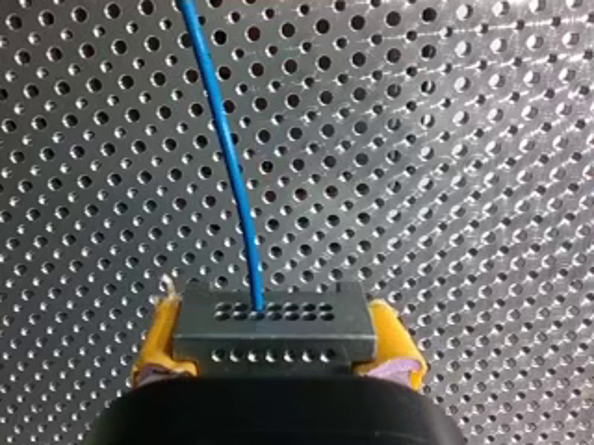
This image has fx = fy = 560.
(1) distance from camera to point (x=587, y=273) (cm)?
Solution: 38.7cm
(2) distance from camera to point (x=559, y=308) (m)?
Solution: 0.397m
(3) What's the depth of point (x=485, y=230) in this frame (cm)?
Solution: 37.5cm
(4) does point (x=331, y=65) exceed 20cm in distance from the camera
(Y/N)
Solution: Y
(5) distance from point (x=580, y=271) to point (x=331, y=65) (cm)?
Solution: 21.7cm
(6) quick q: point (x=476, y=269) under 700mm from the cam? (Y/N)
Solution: Y
